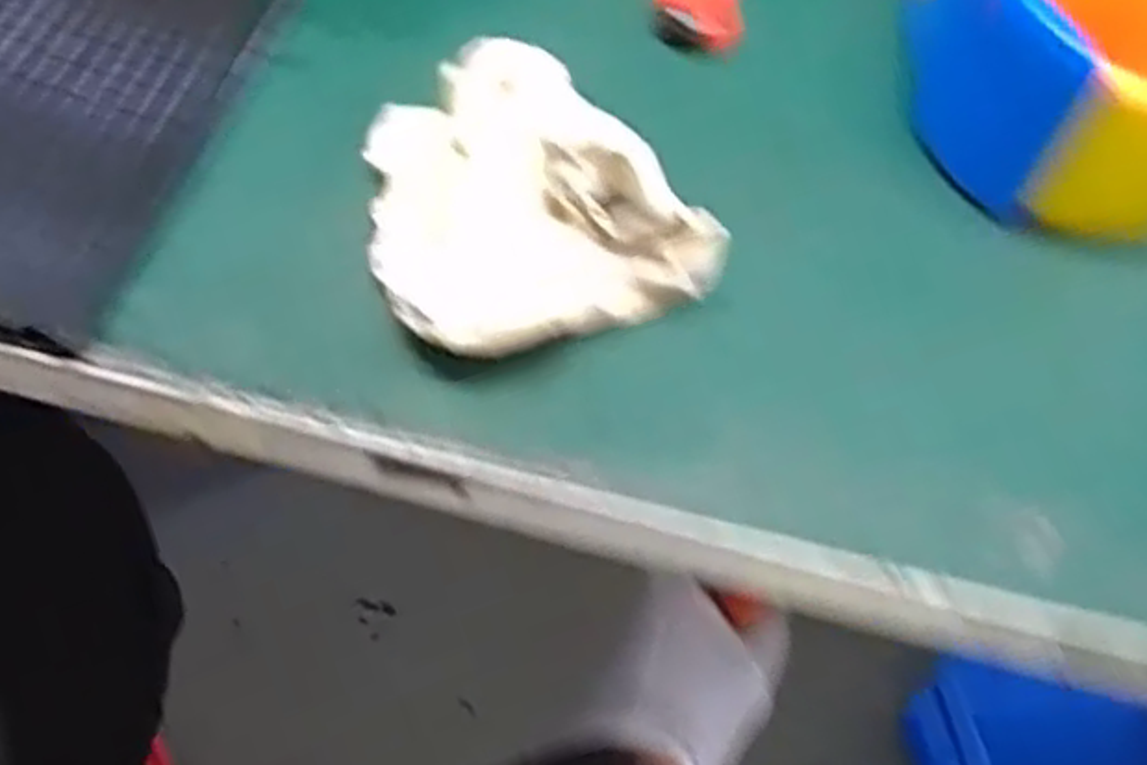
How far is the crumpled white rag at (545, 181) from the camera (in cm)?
33.1
